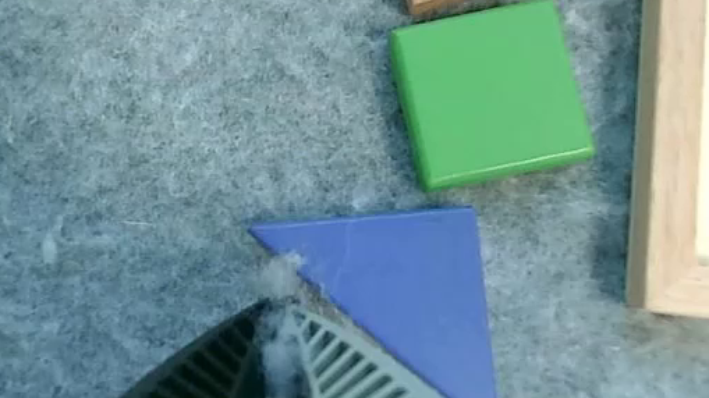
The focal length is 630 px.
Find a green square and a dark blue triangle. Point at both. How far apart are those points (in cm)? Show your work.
Green square: pixel (492, 106), depth: about 12.9 cm
Dark blue triangle: pixel (401, 270), depth: about 12.7 cm
Difference across the image: about 3.8 cm
Depth difference = 12.9 - 12.7 = 0.2 cm
Total distance = sqrt(difference across the image^2 + depth difference^2) = sqrt(3.8^2 + 0.2^2) = 3.8 cm
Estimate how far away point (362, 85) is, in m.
0.141
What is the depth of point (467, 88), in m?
0.130
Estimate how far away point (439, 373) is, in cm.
12.4
